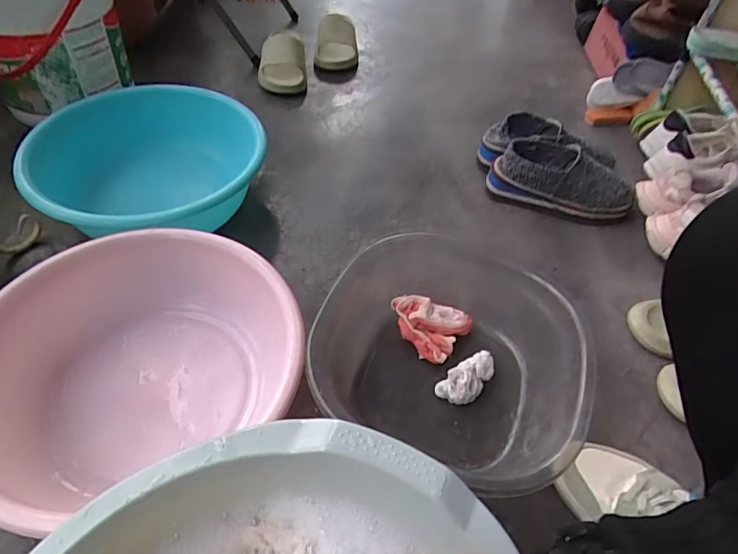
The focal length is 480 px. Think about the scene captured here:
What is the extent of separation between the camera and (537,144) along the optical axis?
0.824 meters

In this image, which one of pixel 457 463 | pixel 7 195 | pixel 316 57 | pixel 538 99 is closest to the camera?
pixel 457 463

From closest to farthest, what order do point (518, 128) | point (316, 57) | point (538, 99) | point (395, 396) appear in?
point (395, 396) < point (518, 128) < point (316, 57) < point (538, 99)

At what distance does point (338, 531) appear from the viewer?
15.90 inches

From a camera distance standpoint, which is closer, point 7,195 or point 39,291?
point 39,291

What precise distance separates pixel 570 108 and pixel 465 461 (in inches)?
38.03

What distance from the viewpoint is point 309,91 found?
99.2 centimetres

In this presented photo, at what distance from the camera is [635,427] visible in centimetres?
59.2

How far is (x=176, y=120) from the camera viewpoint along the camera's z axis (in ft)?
2.624

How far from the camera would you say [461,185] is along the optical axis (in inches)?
34.74

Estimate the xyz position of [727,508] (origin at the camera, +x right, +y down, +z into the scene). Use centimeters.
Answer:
(17.6, 11.4, 23.8)

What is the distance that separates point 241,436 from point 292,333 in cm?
15.6

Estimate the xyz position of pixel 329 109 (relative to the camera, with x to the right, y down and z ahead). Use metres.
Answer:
(-0.081, -0.341, 0.984)

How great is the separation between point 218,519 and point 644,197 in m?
0.795

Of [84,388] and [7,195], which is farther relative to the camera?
[7,195]

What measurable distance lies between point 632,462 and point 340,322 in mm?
372

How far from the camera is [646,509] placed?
0.468m

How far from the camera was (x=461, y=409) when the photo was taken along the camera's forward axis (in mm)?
587

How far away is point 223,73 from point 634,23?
83.0cm

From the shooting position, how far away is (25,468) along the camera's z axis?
1.552ft

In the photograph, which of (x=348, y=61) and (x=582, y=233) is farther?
(x=348, y=61)

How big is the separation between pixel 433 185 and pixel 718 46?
54.2cm

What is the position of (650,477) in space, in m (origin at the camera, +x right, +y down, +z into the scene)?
(0.287, 0.204, 0.493)
